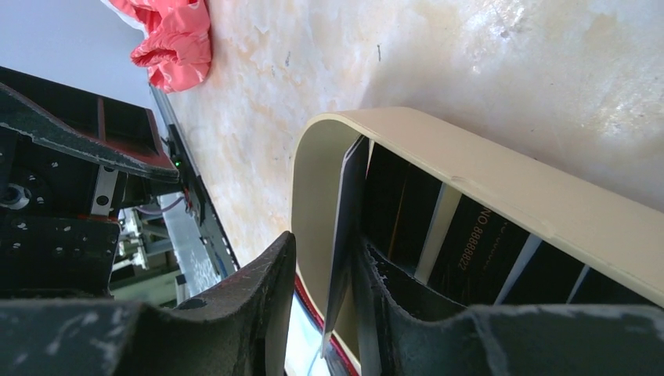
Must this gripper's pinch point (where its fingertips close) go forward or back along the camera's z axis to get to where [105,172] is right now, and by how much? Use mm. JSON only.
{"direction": "forward", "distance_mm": 42}

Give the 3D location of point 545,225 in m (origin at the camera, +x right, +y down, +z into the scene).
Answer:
(0.044, 0.007, 0.070)

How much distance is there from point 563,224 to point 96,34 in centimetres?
82.6

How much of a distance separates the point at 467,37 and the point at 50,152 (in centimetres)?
21.2

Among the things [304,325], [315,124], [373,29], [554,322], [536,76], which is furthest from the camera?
[304,325]

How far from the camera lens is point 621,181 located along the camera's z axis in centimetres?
9.1

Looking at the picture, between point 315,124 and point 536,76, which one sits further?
point 315,124

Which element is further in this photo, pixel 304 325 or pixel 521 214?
pixel 304 325

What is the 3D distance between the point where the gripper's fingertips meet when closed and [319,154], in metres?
0.037

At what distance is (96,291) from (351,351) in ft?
0.504

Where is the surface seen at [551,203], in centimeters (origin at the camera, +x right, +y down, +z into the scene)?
(5.1, 0.3, 7.8)

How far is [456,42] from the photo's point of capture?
123 millimetres

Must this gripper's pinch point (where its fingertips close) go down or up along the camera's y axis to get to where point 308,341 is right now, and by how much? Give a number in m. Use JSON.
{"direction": "down", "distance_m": 0.115}

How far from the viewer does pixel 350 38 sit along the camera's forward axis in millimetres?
170

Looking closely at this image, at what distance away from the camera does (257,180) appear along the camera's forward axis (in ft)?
1.070

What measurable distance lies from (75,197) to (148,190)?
392 mm

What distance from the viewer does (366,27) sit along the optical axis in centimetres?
15.9

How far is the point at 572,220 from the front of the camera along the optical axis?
72 mm

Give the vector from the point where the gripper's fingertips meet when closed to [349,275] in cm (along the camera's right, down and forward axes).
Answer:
(1.2, 1.7, 0.2)

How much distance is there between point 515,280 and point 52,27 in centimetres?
81.8

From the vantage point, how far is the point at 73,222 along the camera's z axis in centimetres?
18.2

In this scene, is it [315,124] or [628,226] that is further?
[315,124]

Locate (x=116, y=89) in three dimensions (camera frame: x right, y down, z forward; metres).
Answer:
(-0.480, -0.224, 0.744)

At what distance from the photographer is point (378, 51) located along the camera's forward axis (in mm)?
156

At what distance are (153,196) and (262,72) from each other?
15.58 inches

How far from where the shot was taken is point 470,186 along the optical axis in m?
0.083

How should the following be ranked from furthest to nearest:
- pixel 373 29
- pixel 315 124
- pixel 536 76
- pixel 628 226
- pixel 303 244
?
1. pixel 303 244
2. pixel 373 29
3. pixel 315 124
4. pixel 536 76
5. pixel 628 226
